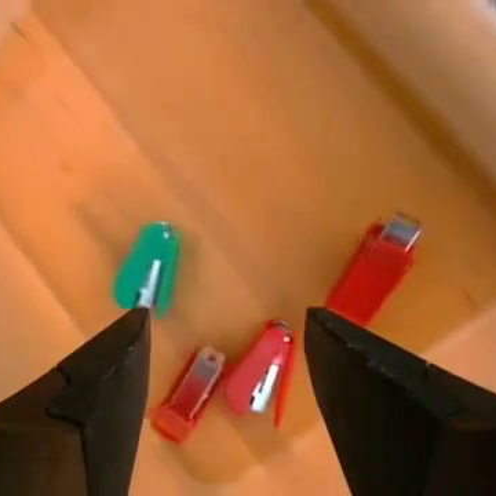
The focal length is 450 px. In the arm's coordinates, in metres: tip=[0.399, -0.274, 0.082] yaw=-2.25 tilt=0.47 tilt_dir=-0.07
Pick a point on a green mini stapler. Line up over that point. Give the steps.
Green mini stapler: at (145, 266)
Where the gripper would land: (271, 296)
Error right in the image ≈ -0.051 m
Error up in the image ≈ 0.013 m
Image right, in the arm's axes = (cos(yaw), sin(yaw)) = (cos(-2.25), sin(-2.25)) = (-0.628, -0.778)
Image up, in the arm's axes = (-sin(yaw), cos(yaw)) = (0.778, -0.628)
Move = error right × image right + error up × image up = -0.051 × (-0.628, -0.778) + 0.013 × (0.778, -0.628) = (0.042, 0.032) m
Target = tip + move = (0.399, -0.274) + (0.042, 0.032) = (0.441, -0.242) m
Length of the move = √(0.042² + 0.032²) = 0.053 m
Already lined up (within 0.02 m)? 0.053 ≥ 0.02, so no
